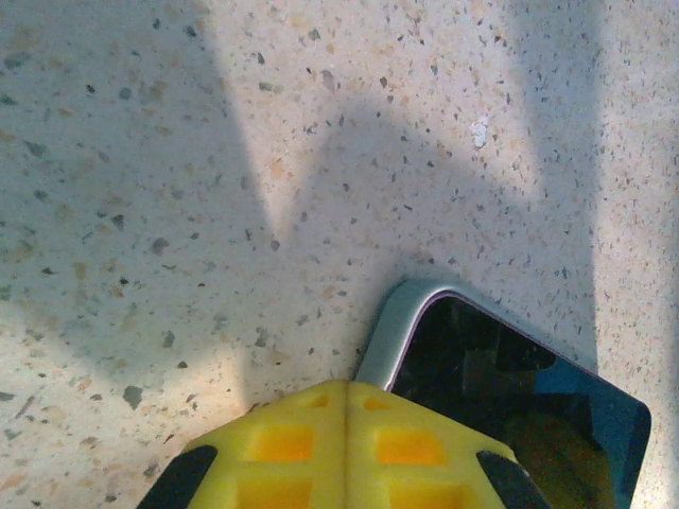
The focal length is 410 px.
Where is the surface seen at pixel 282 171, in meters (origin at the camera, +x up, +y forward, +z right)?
(0.018, 0.092, -0.013)

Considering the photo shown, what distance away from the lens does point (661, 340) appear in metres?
0.228

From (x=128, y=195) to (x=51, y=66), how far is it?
0.023 metres

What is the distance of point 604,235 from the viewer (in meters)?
0.181

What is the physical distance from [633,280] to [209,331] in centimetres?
20.9

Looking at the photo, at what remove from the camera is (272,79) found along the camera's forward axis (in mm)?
89

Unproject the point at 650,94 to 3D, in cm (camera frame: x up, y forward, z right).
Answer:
(7.8, 19.9, 15.2)

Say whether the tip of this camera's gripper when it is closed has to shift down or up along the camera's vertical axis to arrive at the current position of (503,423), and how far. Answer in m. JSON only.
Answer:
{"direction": "down", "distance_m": 0.018}

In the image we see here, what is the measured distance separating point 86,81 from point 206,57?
2.2 centimetres

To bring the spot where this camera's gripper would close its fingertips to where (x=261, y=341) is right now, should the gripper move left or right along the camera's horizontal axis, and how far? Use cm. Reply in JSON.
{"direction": "left", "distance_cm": 1.9}

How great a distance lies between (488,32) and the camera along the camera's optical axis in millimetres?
128

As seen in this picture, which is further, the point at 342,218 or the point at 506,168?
the point at 506,168

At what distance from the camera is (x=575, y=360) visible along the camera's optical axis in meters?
0.173

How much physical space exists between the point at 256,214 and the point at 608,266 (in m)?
0.170

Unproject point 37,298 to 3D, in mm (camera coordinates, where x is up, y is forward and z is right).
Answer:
(-7, 68, -50)

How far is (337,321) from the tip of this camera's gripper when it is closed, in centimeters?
2.0

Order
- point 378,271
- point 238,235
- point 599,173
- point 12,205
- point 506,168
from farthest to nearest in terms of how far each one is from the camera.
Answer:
1. point 599,173
2. point 506,168
3. point 378,271
4. point 238,235
5. point 12,205

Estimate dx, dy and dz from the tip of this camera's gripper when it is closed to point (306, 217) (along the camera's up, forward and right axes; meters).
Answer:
(0.043, 0.003, -0.009)

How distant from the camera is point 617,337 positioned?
0.642 ft

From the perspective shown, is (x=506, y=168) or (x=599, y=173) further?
(x=599, y=173)

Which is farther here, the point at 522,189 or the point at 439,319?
the point at 522,189

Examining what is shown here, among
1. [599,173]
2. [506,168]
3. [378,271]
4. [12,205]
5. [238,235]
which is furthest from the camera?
[599,173]

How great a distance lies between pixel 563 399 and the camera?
0.476ft

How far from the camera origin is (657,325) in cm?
22.3

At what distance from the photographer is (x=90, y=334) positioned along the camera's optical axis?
73 millimetres

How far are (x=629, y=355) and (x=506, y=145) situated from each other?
0.142 metres
